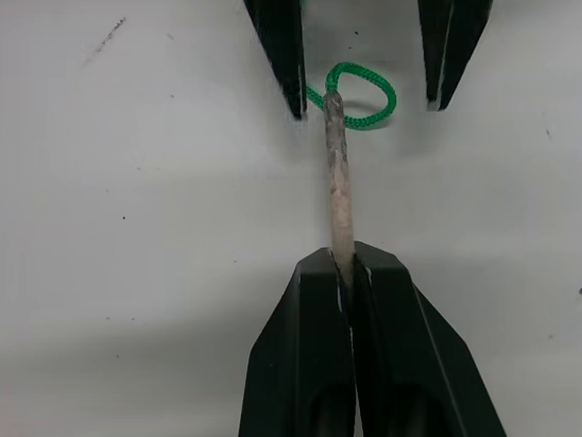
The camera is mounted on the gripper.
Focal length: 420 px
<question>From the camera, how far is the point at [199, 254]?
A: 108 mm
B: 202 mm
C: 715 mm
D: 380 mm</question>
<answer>A: 108 mm</answer>
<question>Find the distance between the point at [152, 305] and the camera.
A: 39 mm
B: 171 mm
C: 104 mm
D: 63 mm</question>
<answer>C: 104 mm</answer>
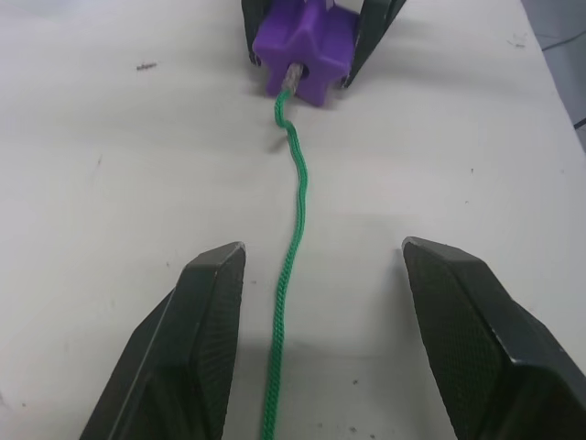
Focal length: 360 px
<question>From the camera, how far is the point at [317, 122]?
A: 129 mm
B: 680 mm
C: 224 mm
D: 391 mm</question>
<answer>A: 129 mm</answer>
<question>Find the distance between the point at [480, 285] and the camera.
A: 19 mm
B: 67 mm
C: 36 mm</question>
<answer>B: 67 mm</answer>
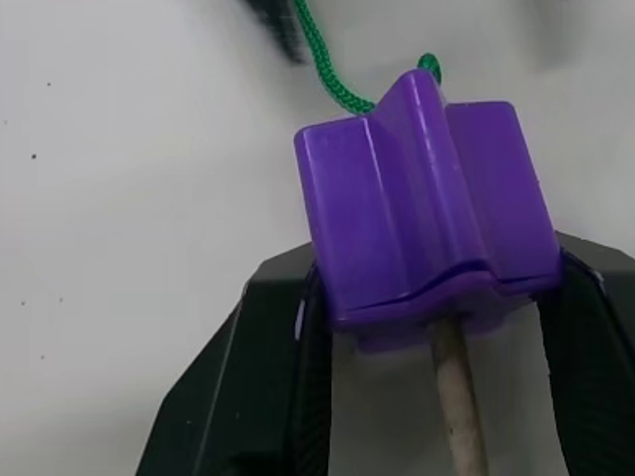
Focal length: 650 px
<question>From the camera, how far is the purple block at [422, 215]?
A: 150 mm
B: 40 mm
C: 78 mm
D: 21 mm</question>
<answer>C: 78 mm</answer>
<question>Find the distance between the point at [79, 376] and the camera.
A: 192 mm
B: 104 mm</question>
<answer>B: 104 mm</answer>
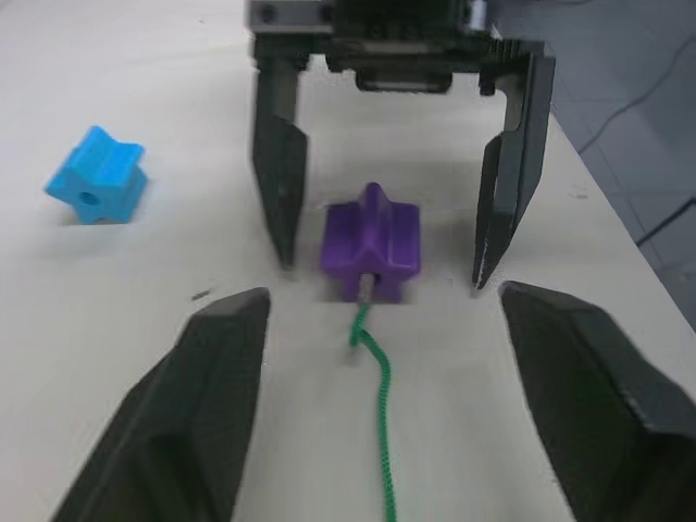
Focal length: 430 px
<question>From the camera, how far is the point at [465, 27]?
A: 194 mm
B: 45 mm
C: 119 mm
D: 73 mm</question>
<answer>C: 119 mm</answer>
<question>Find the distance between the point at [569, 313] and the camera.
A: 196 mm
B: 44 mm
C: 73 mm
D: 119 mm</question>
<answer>C: 73 mm</answer>
